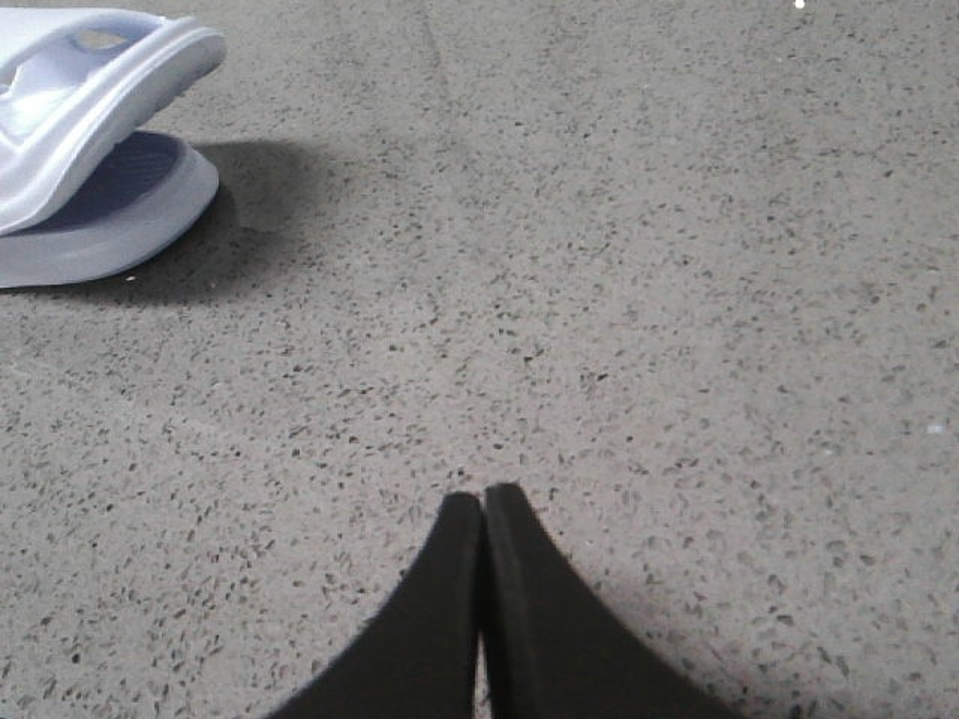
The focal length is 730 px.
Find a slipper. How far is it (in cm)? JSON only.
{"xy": [152, 187], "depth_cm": 27.9}
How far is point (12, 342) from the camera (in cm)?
28.4
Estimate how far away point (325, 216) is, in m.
0.29
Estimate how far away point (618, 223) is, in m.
0.24
